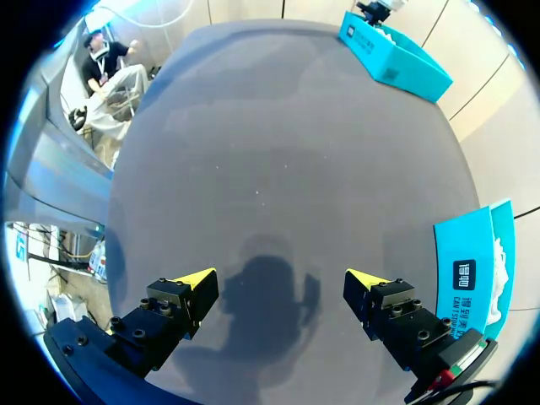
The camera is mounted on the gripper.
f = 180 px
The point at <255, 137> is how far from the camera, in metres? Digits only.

0.273

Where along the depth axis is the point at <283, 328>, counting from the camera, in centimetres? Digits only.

20.3

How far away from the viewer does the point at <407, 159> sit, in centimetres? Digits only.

28.9

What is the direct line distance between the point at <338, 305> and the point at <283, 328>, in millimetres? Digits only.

83

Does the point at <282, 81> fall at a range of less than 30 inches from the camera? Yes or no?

yes

